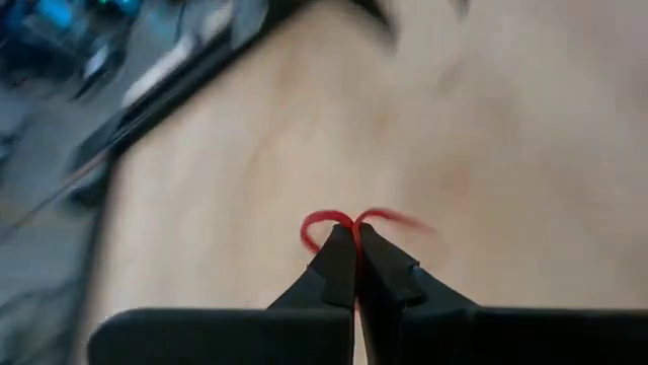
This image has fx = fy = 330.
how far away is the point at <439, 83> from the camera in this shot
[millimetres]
252
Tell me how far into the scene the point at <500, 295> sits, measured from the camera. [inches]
6.9
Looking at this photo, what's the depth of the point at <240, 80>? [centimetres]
41.6
